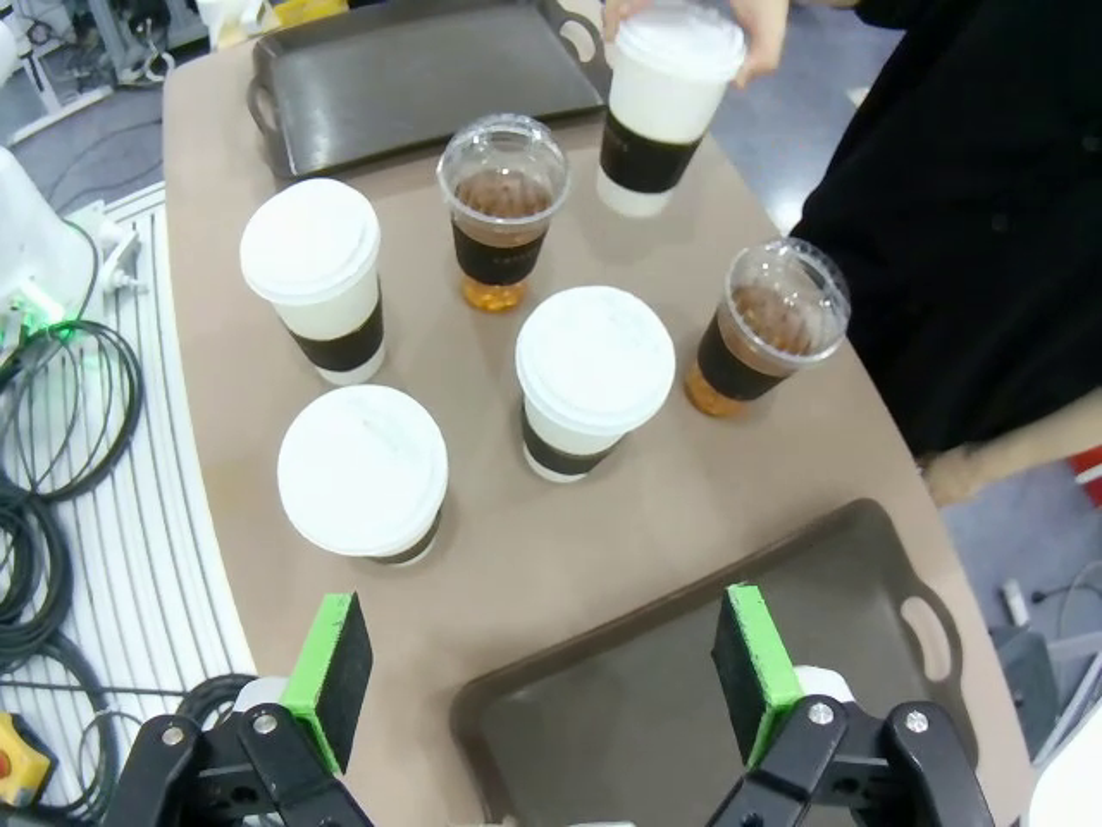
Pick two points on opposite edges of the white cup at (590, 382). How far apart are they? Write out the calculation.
Actual size ≈ 8.5 cm
Edges: (521, 389), (674, 375)
Apparent size = √((674 - 521)² + (389 - 375)²) = 154 px
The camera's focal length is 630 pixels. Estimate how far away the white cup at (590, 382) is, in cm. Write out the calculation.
Distance from the camera = focal length · actual size / apparent size = 630 · 8.5 / 154 = 34.8 cm
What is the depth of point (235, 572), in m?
0.427
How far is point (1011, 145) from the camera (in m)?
0.373
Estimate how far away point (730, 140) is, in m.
1.867
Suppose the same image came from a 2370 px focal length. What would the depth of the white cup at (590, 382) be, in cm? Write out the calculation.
Distance from the camera = focal length · actual size / apparent size = 2370 · 8.5 / 154 = 130.8 cm
